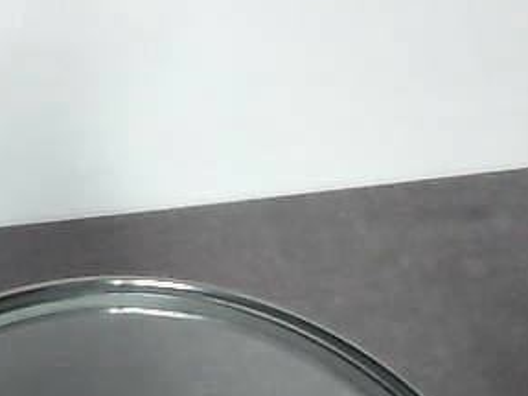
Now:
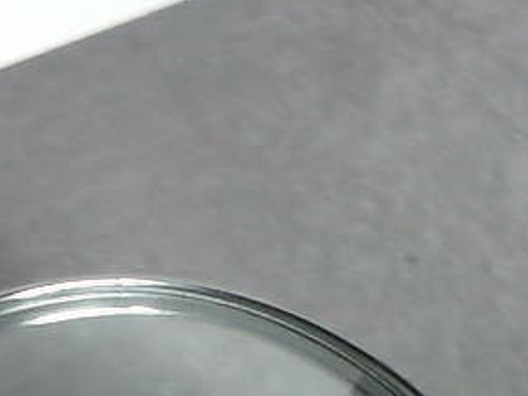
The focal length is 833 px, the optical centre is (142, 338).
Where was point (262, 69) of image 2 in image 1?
out of view
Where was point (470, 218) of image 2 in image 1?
out of view
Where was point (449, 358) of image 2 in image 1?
out of view
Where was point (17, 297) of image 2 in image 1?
moved
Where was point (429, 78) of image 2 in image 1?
out of view
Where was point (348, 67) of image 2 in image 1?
out of view
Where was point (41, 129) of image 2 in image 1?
out of view
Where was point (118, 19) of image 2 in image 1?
out of view
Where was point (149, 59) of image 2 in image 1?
out of view
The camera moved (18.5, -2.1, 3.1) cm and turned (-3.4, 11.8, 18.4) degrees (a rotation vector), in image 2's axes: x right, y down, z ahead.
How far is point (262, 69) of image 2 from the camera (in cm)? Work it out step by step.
Same point in image 1: out of view, so can't triangulate
Depth by eye: about 62.3 cm
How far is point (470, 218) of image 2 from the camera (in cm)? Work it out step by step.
Same point in image 1: out of view, so can't triangulate
Depth by eye: about 56.1 cm
